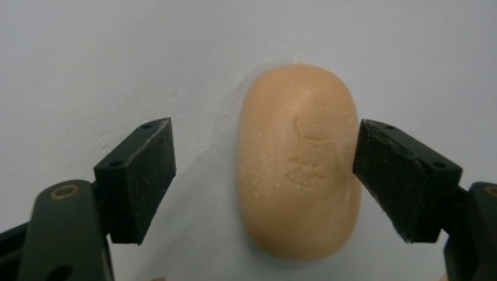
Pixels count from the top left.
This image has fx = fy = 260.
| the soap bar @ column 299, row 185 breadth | 2.0 in |
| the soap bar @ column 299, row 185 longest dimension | 3.7 in |
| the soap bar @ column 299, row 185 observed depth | 4.3 in |
